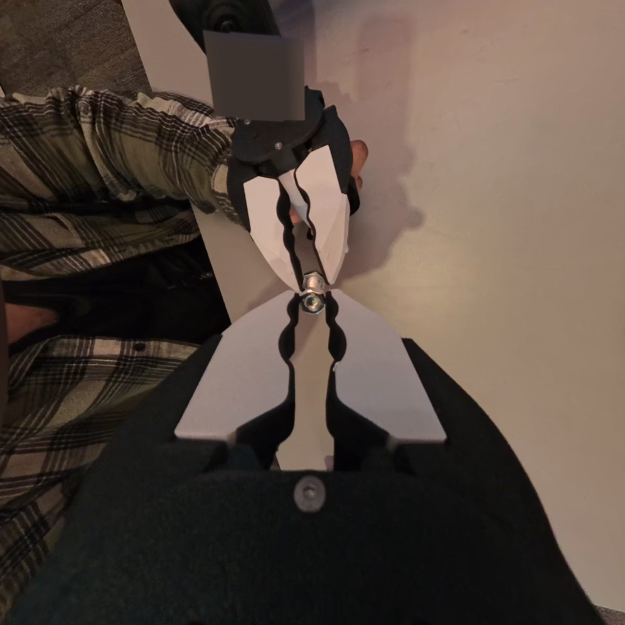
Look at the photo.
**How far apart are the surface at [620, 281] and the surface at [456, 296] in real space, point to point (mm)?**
150 millimeters

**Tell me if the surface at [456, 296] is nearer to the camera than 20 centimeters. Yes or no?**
no

